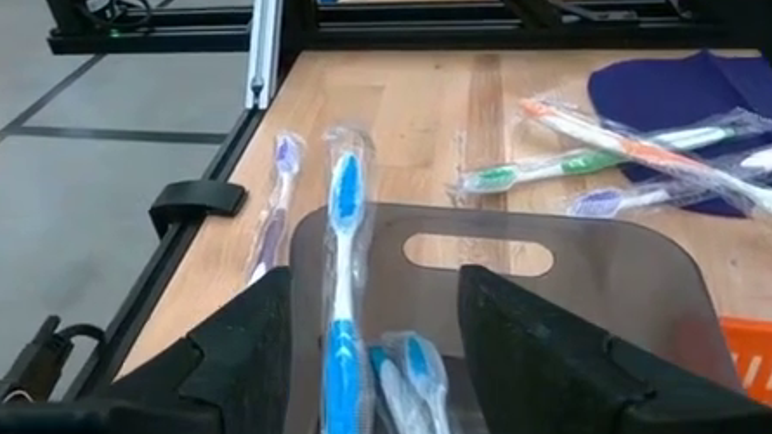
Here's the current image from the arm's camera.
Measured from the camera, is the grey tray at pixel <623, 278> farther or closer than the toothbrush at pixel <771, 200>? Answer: Closer
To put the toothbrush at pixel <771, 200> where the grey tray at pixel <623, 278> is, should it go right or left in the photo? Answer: Left
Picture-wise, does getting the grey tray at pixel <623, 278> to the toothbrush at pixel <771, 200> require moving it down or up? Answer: Up
